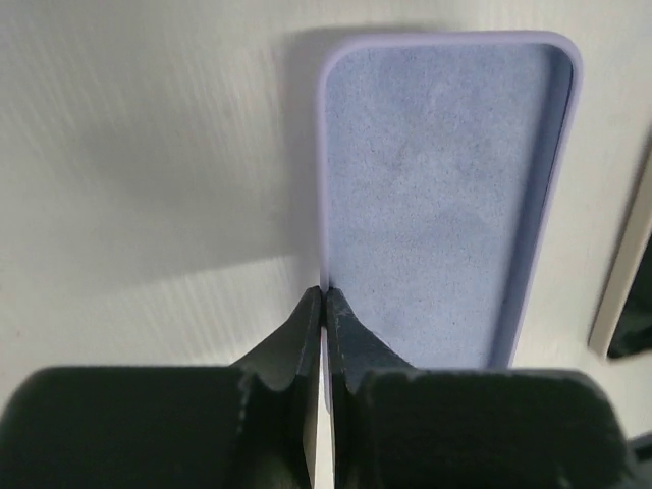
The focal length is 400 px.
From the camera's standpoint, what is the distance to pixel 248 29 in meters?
0.124

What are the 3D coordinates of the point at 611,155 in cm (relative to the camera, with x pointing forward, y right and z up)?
(18.2, 13.1, 4.4)

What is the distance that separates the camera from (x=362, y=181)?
134 mm

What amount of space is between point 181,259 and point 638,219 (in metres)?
0.219

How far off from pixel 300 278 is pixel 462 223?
69 mm

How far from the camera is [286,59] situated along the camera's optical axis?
0.131 m

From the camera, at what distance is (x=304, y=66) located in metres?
0.133

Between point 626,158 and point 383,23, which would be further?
point 626,158

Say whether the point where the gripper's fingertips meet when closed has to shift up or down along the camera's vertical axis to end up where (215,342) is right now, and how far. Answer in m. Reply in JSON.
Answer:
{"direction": "down", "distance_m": 0.023}

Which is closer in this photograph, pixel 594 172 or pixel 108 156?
pixel 108 156

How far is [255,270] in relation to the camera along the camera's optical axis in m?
0.163

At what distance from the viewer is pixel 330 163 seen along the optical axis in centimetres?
13.0

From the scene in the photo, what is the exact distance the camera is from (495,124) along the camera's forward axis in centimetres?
13.4

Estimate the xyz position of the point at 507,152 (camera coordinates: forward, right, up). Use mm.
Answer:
(139, 63, 34)

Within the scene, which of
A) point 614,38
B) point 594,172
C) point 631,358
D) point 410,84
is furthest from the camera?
point 631,358

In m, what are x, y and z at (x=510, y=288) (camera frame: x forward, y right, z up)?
(0.167, 0.077, -0.016)

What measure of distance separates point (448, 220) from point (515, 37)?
0.061 metres

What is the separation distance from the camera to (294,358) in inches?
3.27

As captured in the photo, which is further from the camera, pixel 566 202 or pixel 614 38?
pixel 566 202

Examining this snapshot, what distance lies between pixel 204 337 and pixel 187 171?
73 mm

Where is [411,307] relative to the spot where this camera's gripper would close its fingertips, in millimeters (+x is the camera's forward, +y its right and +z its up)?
(12, 35, -6)

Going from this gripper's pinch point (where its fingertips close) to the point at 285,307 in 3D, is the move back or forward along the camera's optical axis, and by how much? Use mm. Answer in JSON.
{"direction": "forward", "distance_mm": 25}

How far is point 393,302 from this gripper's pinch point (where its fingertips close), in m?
0.029

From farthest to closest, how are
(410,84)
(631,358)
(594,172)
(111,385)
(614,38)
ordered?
1. (631,358)
2. (594,172)
3. (614,38)
4. (410,84)
5. (111,385)

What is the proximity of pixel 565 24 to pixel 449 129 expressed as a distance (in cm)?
6.9

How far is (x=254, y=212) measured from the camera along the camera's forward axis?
15.1cm

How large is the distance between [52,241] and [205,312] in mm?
60
